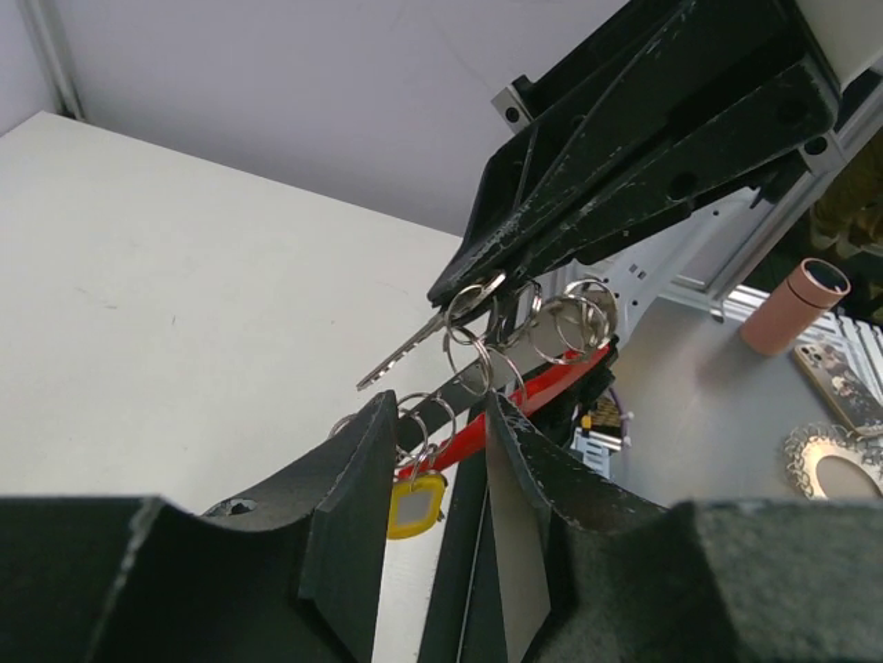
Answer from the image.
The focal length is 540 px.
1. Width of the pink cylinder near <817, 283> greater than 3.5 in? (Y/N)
N
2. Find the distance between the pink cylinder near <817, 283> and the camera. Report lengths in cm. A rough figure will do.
It's roughly 67 cm from the lens.
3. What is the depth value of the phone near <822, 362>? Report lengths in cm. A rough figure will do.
The depth is 76 cm.
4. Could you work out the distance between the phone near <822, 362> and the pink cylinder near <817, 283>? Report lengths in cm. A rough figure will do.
Roughly 15 cm in a straight line.
